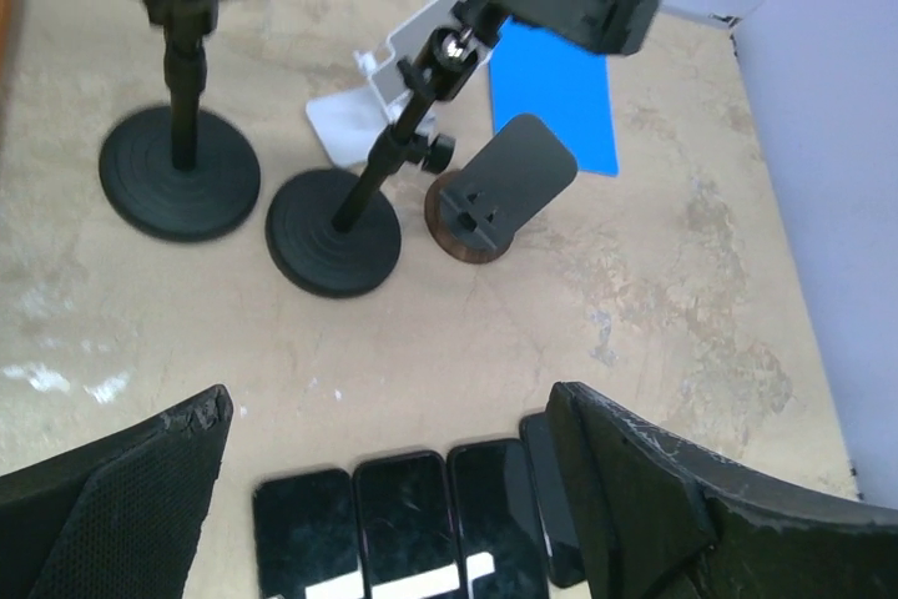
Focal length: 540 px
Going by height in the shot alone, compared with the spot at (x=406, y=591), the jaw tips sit higher.
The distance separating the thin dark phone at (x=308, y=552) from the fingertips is 27.8 centimetres.
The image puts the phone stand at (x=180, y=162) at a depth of 38.0 centimetres.
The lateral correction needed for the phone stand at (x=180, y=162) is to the left.
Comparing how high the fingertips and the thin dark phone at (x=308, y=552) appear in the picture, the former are higher.
